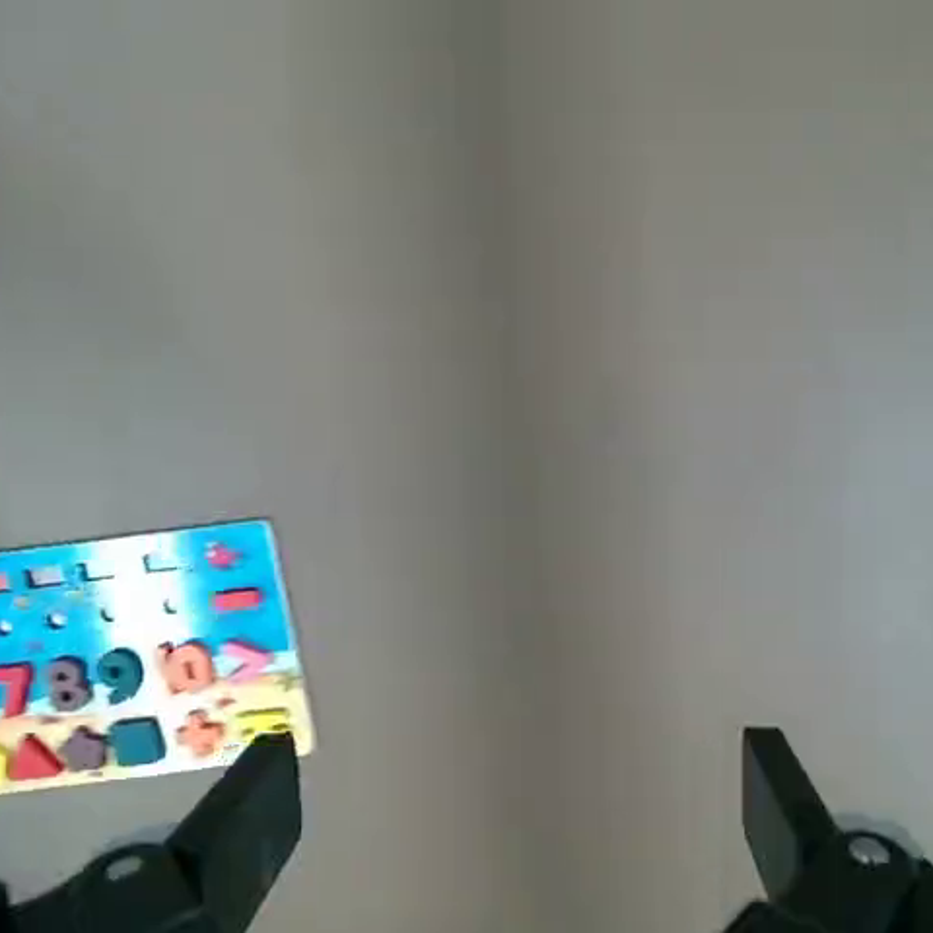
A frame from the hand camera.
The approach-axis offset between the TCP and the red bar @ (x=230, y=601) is 37 centimeters.
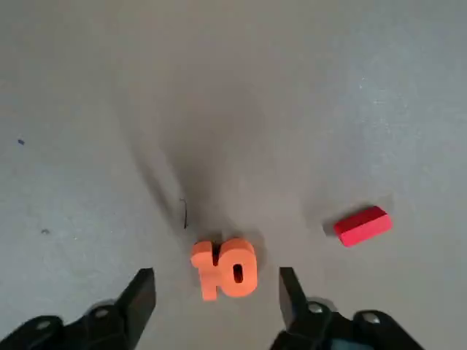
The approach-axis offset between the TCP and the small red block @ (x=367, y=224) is 2 centimeters.
